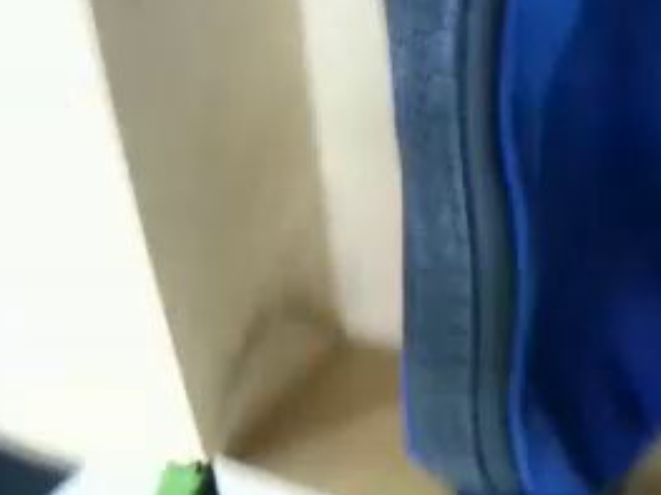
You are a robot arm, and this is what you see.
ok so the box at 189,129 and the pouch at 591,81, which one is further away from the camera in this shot The box is more distant.
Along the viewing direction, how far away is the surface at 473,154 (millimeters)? Around 162 millimeters.
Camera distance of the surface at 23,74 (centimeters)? Its depth is about 22.5 centimeters.
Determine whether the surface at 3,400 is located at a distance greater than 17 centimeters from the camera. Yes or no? yes
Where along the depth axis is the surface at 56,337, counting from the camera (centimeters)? Roughly 28.1 centimeters.
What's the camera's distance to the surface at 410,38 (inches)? The surface at 410,38 sits about 6.2 inches away.
